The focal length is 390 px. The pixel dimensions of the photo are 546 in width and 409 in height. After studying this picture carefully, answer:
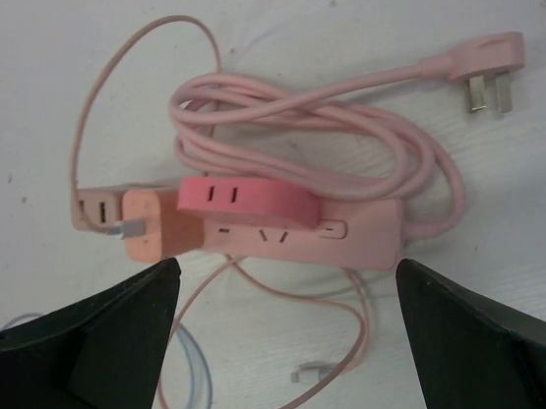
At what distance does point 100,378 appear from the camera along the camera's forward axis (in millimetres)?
89

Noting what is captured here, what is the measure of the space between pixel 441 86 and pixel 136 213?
7.49 inches

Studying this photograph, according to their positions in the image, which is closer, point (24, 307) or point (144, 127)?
point (144, 127)

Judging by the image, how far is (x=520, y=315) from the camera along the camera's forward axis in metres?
0.086

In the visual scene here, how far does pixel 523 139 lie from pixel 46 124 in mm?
370

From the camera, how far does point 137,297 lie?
0.361ft

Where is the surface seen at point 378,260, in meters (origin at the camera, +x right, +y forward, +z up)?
(0.057, 0.207, -0.030)

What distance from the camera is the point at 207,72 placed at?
0.936 feet

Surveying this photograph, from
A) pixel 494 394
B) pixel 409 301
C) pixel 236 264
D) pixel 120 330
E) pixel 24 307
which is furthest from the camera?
pixel 24 307

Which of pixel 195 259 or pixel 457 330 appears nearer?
pixel 457 330

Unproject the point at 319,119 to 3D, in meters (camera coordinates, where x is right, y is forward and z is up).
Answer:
(0.028, 0.237, 0.052)

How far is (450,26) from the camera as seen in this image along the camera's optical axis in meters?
0.220

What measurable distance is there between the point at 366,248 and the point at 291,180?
55 mm

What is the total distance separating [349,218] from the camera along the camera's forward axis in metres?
0.212

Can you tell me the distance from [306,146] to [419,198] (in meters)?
0.079

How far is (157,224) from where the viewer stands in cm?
21.7

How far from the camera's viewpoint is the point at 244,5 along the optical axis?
0.891 ft

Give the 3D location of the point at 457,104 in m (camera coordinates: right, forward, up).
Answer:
(0.107, 0.220, 0.058)

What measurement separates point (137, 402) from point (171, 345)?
21.0 cm

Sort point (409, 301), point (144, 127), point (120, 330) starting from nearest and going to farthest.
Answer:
point (120, 330), point (409, 301), point (144, 127)

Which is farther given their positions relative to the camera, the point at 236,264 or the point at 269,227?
the point at 236,264

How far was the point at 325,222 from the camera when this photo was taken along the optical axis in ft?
0.709

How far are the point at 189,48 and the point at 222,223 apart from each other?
0.450 ft
